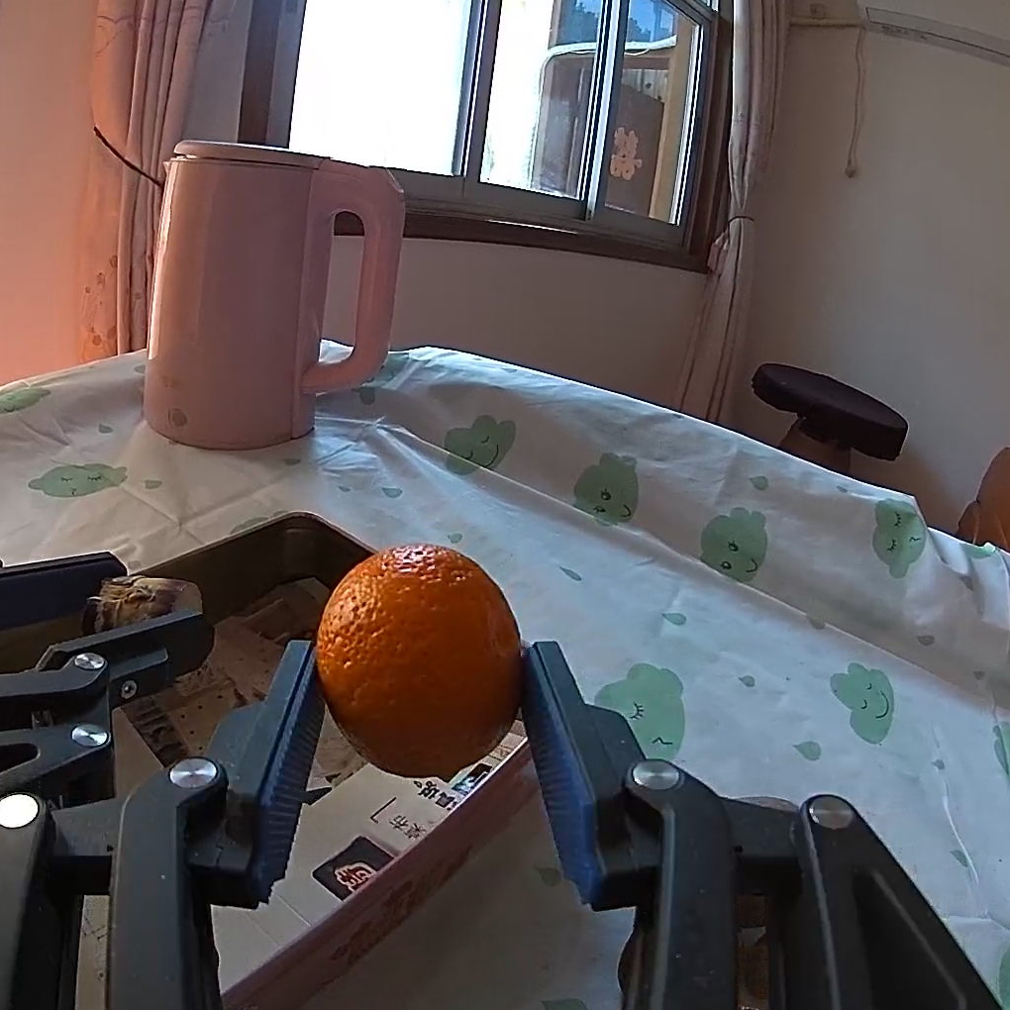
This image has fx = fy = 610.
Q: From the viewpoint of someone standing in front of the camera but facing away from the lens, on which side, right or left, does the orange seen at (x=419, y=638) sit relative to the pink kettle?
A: right
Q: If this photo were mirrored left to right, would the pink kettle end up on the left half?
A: no
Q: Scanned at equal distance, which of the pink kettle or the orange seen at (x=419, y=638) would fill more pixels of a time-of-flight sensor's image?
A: the pink kettle
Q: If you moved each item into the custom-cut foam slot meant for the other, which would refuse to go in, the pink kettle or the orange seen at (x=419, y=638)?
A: the pink kettle
